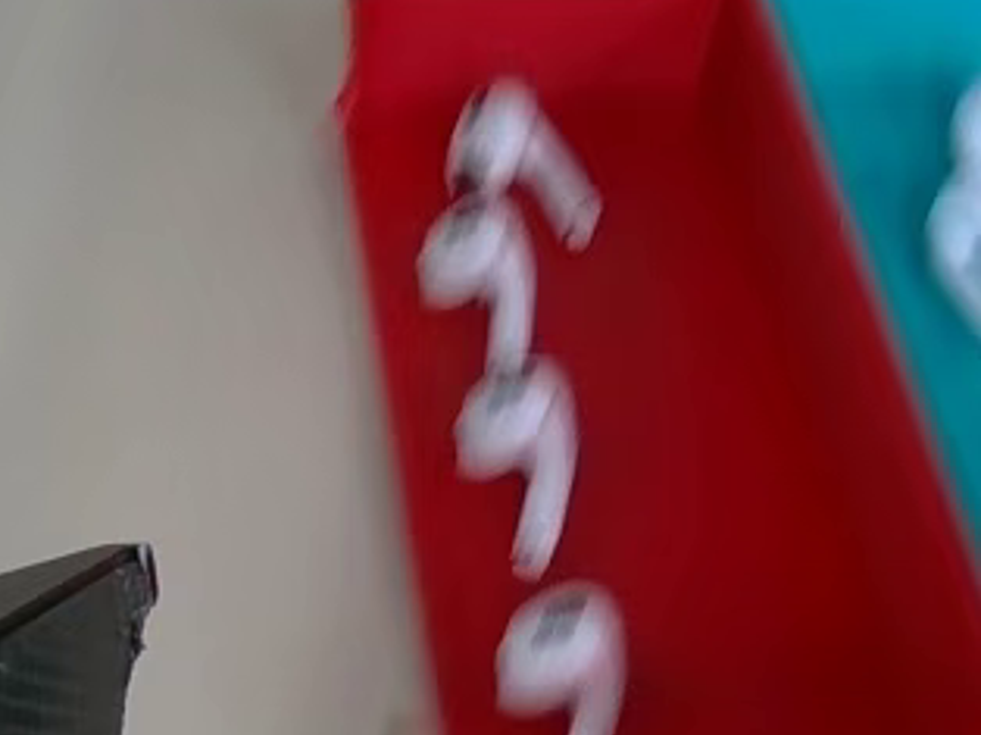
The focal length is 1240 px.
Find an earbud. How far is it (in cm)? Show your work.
Location: (560, 655)
Edges: (501, 703), (620, 703)
Size in the image = 620 - 501 = 119 px
True size ≈ 1.9 cm
Distance from the camera = focal length * true size / size in the image = 1240 * 1.9 / 119 = 19.8 cm
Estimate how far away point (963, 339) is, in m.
0.23
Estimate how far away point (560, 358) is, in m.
0.23
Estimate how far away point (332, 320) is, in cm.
22.9
